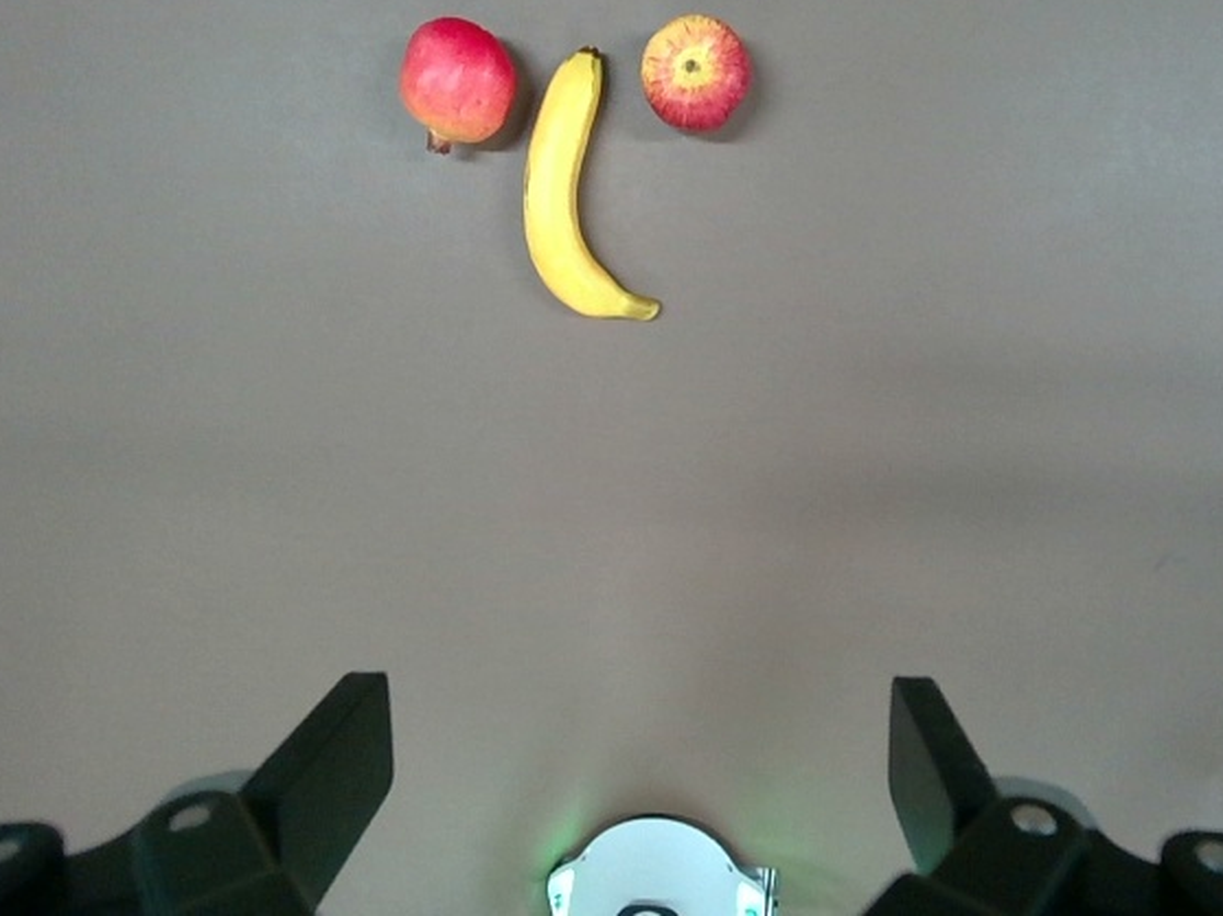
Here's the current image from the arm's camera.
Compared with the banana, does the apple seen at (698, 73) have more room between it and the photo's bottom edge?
yes

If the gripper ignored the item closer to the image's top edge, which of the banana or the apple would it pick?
the banana

